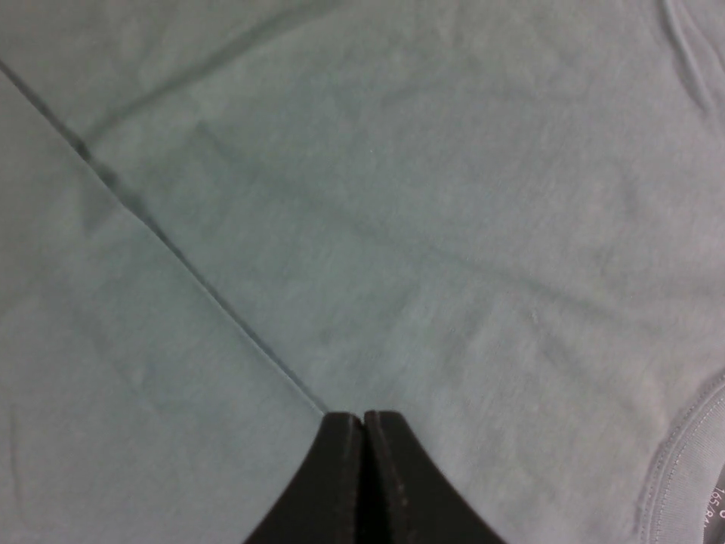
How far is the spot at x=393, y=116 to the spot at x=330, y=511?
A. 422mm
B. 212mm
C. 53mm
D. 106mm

B.

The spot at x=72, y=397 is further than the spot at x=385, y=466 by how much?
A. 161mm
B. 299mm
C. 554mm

A.

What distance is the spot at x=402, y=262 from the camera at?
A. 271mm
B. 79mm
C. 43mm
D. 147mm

A.

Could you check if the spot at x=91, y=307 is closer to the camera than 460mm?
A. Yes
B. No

A.

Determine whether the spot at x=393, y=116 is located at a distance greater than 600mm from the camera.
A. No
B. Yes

A.

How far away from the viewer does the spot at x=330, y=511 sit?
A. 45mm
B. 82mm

B.

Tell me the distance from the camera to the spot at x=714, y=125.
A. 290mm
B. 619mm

A.

